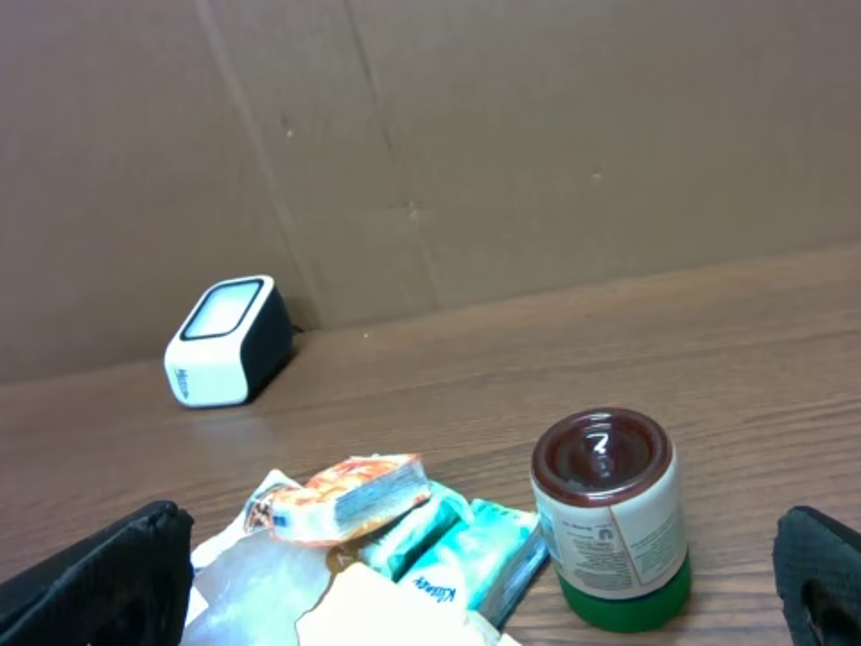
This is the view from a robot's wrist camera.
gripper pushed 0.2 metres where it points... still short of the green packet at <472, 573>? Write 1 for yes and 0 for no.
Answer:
0
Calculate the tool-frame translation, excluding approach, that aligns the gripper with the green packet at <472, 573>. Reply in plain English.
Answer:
Move the gripper 0.013 metres to the left and 0.159 metres down.
